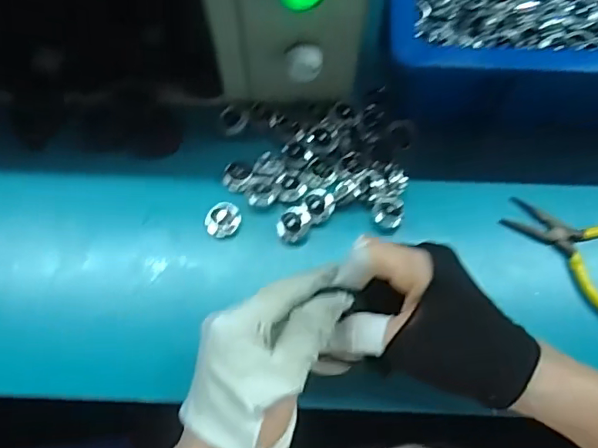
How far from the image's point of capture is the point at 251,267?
410mm

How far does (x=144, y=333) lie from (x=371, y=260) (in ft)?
0.618

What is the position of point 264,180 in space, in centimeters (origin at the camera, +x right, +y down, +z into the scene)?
(-2.7, -3.4, 41.5)

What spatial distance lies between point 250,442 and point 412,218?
22.6 cm

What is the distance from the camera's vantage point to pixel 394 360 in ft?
1.095

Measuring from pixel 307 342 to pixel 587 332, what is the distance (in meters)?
0.230

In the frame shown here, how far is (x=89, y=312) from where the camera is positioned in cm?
40.0

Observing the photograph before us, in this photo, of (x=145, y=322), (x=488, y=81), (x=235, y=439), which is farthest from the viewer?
(x=488, y=81)

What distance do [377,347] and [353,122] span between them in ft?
0.665

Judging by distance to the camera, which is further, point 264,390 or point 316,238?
point 316,238

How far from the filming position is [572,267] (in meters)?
0.402

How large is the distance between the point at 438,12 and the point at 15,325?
0.418 meters

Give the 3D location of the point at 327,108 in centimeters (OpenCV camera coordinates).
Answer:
(2.3, -9.7, 43.8)

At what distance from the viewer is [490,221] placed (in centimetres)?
42.3

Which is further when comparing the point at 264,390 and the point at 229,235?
the point at 229,235

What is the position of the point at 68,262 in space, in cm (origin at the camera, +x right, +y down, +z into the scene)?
(-18.2, 3.0, 41.4)

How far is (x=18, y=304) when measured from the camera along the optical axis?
40.6 cm

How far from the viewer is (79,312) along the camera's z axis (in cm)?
40.1

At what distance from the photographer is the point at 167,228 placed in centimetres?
41.7

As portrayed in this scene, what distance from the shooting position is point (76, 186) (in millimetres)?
439

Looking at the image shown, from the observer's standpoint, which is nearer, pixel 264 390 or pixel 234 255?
pixel 264 390

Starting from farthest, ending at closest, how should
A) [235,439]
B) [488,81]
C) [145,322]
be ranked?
[488,81] → [145,322] → [235,439]

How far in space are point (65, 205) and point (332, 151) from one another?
22.5cm
